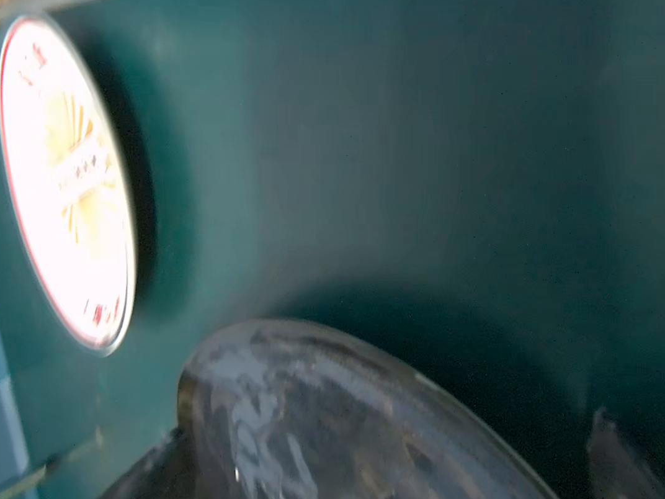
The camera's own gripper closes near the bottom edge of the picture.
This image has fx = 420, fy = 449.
Prompt: What's the depth of the orange-sunburst white plate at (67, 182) in this frame? Answer in cm. Return JSON.
Response: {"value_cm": 25.7}

Prompt: The gripper needs to line up with the orange-sunburst white plate; what side-to-side move does that take? Answer in cm. Return JSON. Use signs: + is right.
Response: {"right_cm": -19.5}

